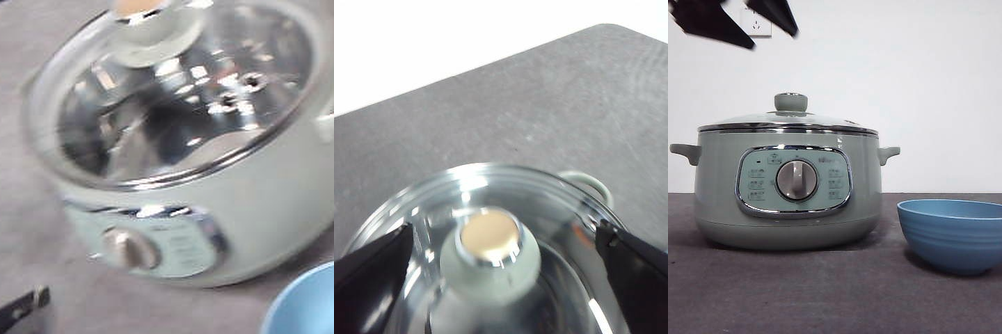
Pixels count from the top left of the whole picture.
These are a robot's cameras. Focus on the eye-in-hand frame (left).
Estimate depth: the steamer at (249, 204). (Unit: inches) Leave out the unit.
15.1
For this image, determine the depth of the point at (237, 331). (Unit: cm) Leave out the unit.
43.1
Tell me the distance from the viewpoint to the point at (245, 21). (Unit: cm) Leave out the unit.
49.3
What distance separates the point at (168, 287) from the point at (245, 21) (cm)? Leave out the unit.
22.6
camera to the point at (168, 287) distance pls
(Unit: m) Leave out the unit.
0.482
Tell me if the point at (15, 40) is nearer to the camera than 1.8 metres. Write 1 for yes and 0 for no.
1
